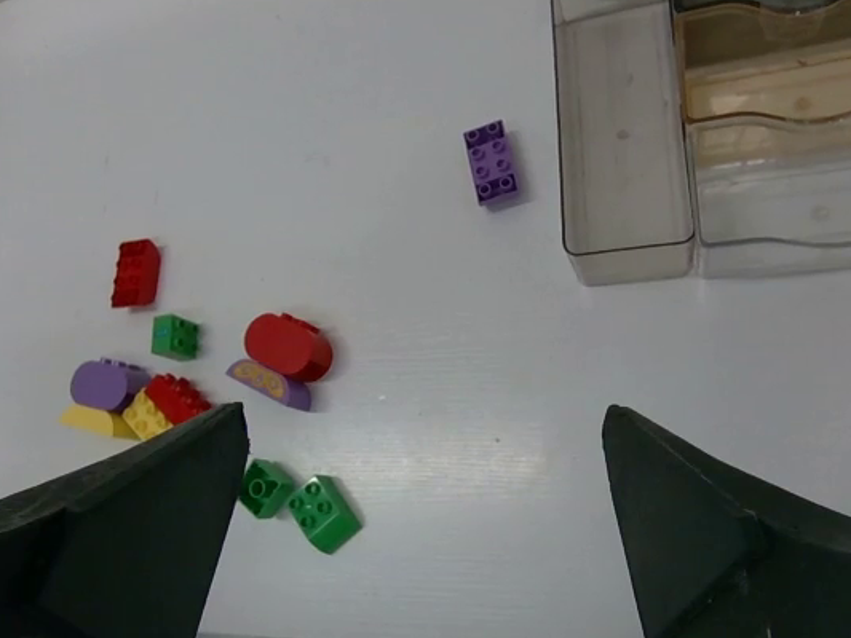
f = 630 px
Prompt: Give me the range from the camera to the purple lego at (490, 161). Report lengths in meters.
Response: Estimated at 0.465 meters.

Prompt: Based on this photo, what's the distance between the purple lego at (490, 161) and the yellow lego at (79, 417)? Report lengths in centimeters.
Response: 39.6 centimeters or so.

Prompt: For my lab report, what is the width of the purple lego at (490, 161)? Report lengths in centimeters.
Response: Probably around 3.1 centimeters.

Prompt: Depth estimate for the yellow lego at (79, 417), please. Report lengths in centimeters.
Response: 51.8 centimeters or so.

